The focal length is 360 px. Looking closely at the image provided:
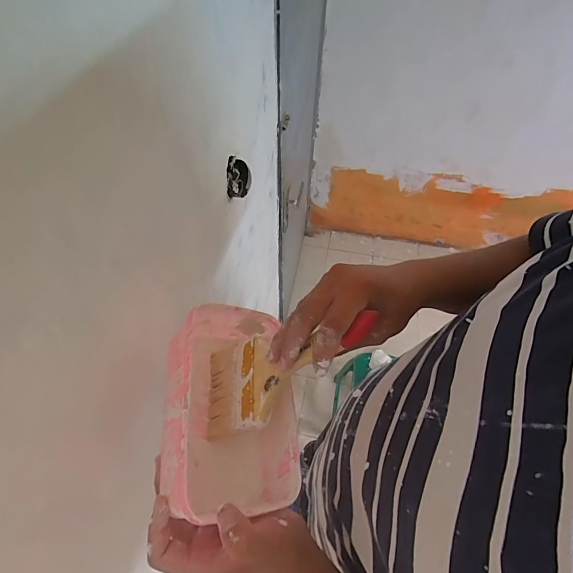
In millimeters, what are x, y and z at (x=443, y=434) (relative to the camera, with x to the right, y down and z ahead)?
(107, 101, 248)

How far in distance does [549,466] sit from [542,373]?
1.83 inches

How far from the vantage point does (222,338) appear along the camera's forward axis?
16.58 inches

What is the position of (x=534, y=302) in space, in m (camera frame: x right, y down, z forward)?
(0.151, 0.010, 0.221)

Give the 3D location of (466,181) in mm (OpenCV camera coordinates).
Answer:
(1033, -603, 2082)

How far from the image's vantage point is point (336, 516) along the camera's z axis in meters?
0.353

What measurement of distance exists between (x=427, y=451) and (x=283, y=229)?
113.4cm

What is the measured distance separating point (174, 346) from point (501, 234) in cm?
256.2

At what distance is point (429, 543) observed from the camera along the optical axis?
212 mm

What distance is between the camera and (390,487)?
270 millimetres

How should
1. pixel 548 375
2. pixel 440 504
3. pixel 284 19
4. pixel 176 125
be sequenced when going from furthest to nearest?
1. pixel 284 19
2. pixel 176 125
3. pixel 440 504
4. pixel 548 375

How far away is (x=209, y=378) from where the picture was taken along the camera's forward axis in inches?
15.74

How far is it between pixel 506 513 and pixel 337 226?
242.3 cm

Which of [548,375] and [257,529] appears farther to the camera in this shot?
[257,529]

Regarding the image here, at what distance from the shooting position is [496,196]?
2159 millimetres

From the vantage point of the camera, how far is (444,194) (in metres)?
2.180

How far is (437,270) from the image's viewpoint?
1.159 ft

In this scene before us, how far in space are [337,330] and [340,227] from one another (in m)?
2.321

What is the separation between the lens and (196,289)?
1.864ft

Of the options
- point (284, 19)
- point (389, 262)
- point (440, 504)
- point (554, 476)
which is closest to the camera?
point (554, 476)

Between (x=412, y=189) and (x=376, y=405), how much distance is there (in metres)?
2.073

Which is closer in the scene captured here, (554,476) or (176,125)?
(554,476)

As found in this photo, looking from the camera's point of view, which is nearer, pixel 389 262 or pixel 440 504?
pixel 440 504
